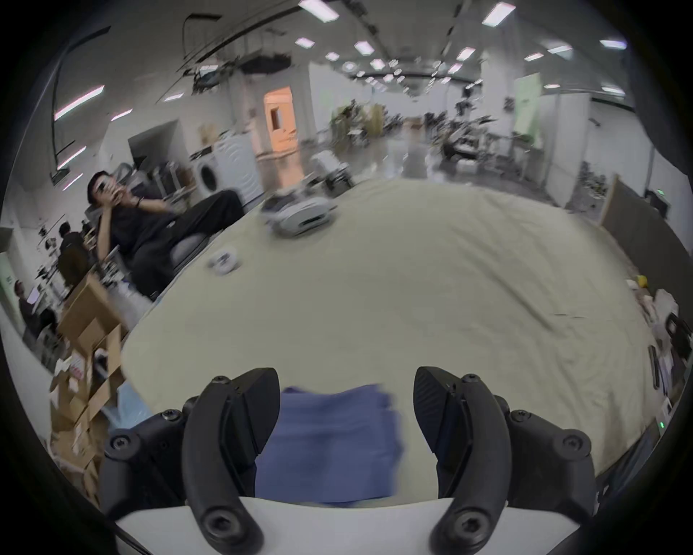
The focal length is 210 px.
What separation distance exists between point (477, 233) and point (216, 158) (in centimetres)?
231.0

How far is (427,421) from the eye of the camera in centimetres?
8.5

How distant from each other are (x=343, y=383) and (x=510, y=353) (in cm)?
28.3

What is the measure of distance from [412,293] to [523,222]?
646 mm

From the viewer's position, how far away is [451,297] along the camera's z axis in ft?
1.19

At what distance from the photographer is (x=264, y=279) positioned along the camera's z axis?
0.45 m

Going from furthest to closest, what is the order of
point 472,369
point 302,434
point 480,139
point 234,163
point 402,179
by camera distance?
point 480,139, point 234,163, point 402,179, point 472,369, point 302,434

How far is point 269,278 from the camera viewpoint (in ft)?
1.45

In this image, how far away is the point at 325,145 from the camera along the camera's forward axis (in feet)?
17.40

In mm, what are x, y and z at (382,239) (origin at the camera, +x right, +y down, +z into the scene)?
(92, -99, 521)

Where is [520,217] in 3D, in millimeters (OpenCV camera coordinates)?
(704, -246, 612)

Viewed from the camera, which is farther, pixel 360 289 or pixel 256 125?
pixel 256 125

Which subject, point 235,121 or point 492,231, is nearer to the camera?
point 492,231

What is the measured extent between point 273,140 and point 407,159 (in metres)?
4.86

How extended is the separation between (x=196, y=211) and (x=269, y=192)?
1.87m

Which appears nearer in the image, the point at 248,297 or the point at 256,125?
the point at 248,297

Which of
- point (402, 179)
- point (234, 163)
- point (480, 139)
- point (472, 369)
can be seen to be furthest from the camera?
point (480, 139)

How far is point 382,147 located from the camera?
4588 millimetres

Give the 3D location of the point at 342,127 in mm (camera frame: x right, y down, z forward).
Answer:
(-134, -4314, 4865)

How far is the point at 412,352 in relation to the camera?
29.1cm

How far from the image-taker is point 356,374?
0.900 ft

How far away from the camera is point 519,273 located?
39.1 centimetres

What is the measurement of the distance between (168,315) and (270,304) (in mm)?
297
